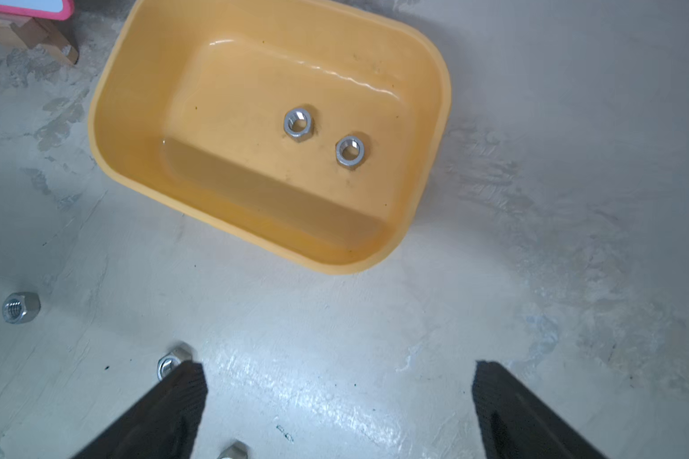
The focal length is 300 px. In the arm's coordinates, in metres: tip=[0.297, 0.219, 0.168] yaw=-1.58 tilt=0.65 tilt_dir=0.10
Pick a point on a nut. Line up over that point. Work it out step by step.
Nut: pixel (21, 306)
Where the gripper would land: (357, 313)
Gap right in the picture ≈ -0.305 m
Gap up in the picture ≈ 0.000 m
Picture right, in the arm's axes = (cos(yaw), sin(yaw)) = (cos(-1.58), sin(-1.58)) = (-0.009, -1.000)
Picture up, in the arm's axes = (-sin(yaw), cos(yaw)) = (1.000, -0.009)
Move = gap right × picture right + gap up × picture up = -0.305 × (-0.009, -1.000) + 0.000 × (1.000, -0.009) = (0.003, 0.305) m
New position = tip + move = (0.297, 0.219) + (0.003, 0.305) = (0.300, 0.524) m
Length of the move = √(0.003² + 0.305²) = 0.305 m
Lined up to begin with (within 0.02 m)? 0.305 ≥ 0.02, so no
